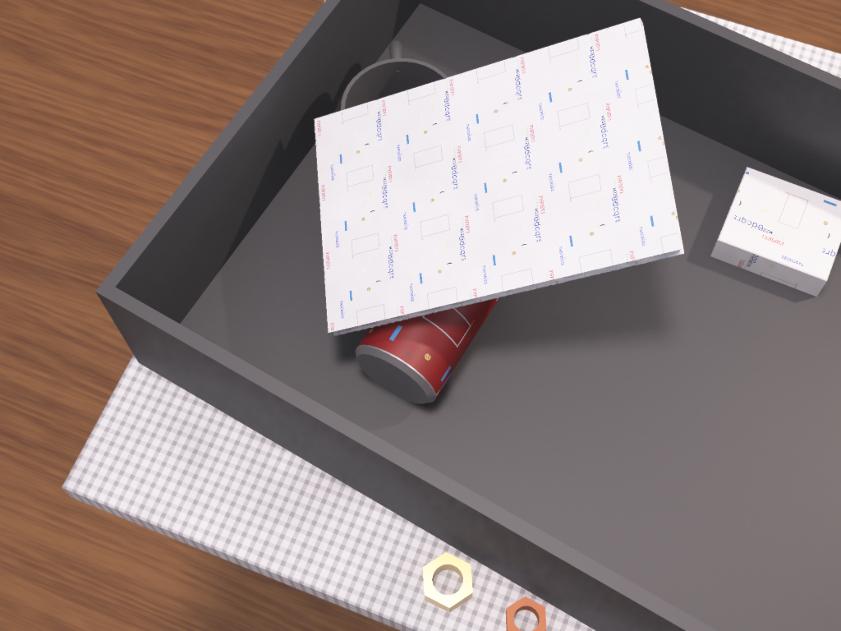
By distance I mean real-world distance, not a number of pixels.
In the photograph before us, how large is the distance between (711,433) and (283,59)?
405mm

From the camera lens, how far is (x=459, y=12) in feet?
3.239

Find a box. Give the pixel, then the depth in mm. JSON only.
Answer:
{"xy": [781, 232], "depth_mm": 876}

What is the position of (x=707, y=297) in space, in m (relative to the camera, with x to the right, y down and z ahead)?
(0.216, -0.013, 0.884)

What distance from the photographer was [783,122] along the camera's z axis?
881 mm

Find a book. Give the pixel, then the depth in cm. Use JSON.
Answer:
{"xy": [495, 182], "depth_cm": 78.4}

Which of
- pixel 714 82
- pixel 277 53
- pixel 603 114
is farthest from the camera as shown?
pixel 277 53

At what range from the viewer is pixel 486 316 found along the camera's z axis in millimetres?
845

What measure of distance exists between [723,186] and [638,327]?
144mm

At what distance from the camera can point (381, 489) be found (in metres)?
0.785

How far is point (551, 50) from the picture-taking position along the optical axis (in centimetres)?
79.6

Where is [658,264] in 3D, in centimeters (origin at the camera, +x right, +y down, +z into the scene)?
(18.1, -3.9, 89.7)

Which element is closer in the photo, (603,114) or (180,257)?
(603,114)

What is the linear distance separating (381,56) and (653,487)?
0.422 metres

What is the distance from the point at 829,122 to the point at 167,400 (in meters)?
0.523

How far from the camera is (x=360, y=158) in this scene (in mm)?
834

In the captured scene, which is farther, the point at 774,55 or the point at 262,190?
the point at 262,190

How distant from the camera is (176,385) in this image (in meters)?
0.864

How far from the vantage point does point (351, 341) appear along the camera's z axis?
34.40 inches
